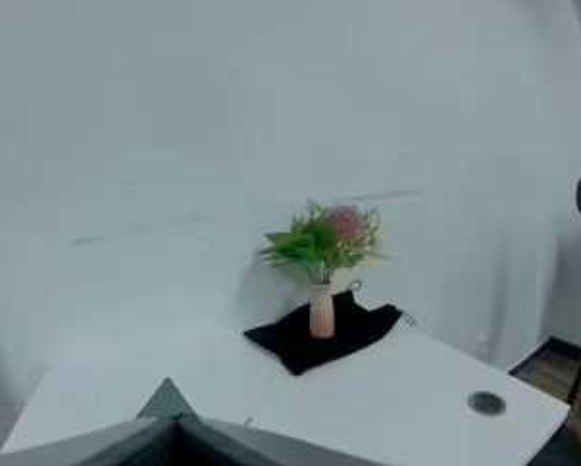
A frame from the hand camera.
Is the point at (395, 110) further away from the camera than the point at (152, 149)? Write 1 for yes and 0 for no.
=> 1
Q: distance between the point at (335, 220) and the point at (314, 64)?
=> 44.0 cm
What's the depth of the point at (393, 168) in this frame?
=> 91.8 cm
